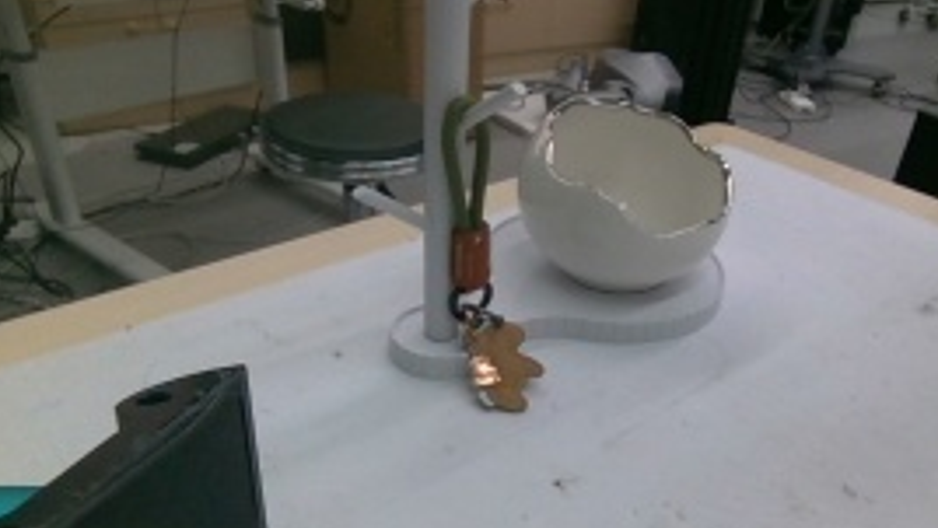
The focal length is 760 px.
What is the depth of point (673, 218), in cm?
50.7
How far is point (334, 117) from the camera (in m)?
1.300
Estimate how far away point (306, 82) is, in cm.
253.3
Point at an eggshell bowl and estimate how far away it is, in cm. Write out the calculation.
Location: (621, 243)
Opposite edges: (519, 175), (727, 222)
Span in pixels = sqrt((727 - 519)^2 + (222 - 175)^2) = 213 px
True span: about 12.9 cm
Distance = focal length * true span / span in pixels = 760 * 12.9 / 213 = 46.0 cm
